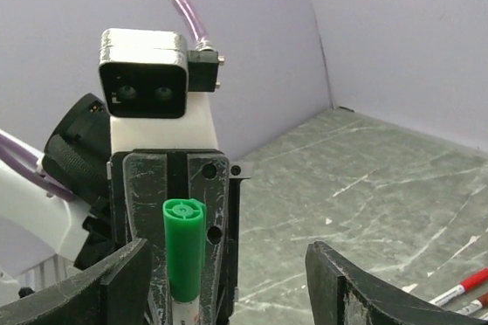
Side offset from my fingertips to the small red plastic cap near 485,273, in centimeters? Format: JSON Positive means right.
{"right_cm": 29.5}
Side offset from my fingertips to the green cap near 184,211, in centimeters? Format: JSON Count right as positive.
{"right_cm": -1.2}
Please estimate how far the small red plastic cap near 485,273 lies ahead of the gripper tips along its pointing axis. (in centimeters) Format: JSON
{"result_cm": 14.4}
